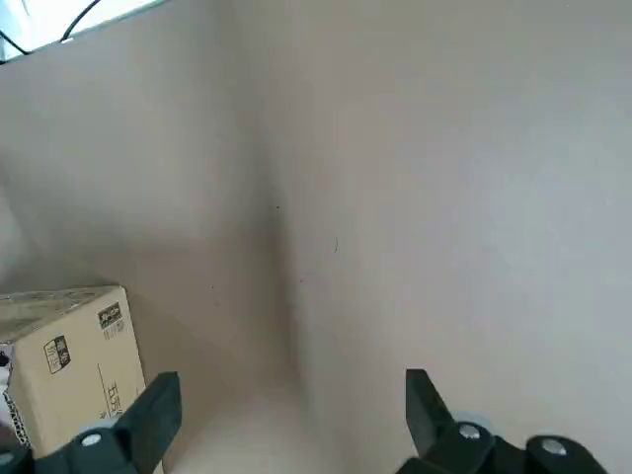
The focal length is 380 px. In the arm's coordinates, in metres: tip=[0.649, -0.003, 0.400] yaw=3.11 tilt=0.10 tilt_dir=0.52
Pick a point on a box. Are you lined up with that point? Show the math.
Box: pixel (71, 370)
Going straight down, the gripper lands at: (334, 231)
Offset right in the picture ≈ -0.316 m
Offset up in the picture ≈ -0.152 m
Picture right, in the arm's axes = (cos(yaw), sin(yaw)) = (cos(3.11), sin(3.11)) = (-1.000, 0.032)
Picture up, in the arm's axes = (-sin(yaw), cos(yaw)) = (-0.032, -1.000)
Move = offset right × picture right + offset up × picture up = -0.316 × (-1.000, 0.032) + (-0.152) × (-0.032, -1.000) = (0.321, 0.142) m
New position = tip + move = (0.649, -0.003) + (0.321, 0.142) = (0.970, 0.139) m
Length of the move = √(0.321² + 0.142²) = 0.351 m
Lined up (within 0.02 m)? 0.351 ≥ 0.02, so no
